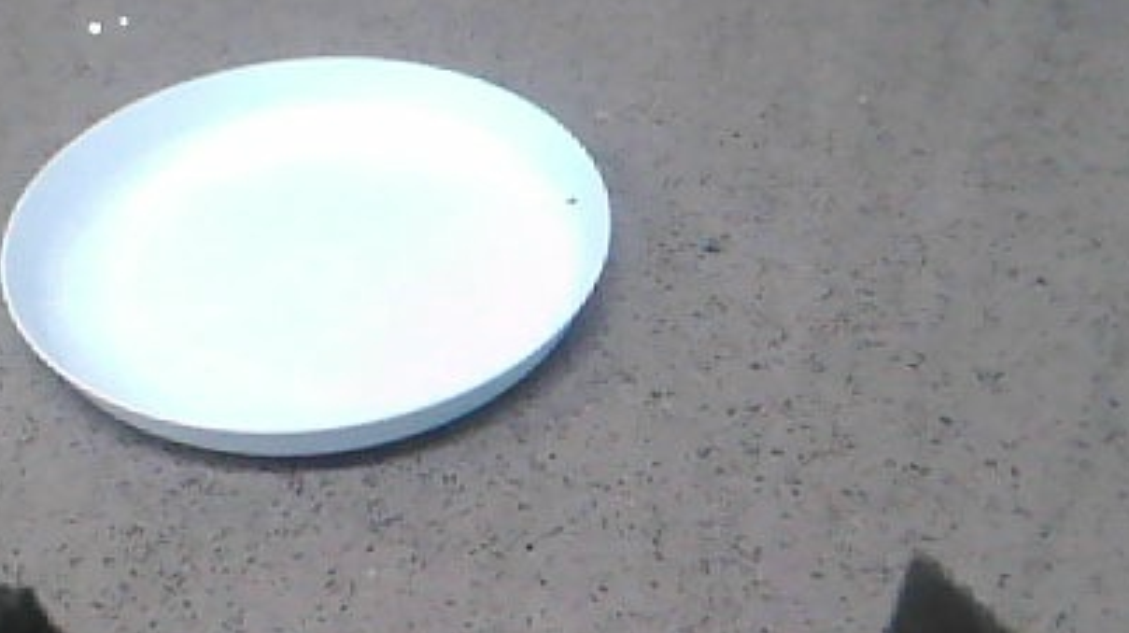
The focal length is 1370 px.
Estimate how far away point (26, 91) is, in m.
0.523
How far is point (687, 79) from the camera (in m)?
0.513
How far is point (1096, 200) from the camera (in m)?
0.449
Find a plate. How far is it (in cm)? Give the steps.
Pixel: (309, 253)
Opposite edges: (1, 257), (609, 257)
Span in the image = 609 - 1 = 608 px
Real span: about 18.3 cm
Depth = focal length * real span / span in the image = 1370 * 18.3 / 608 = 41.2 cm
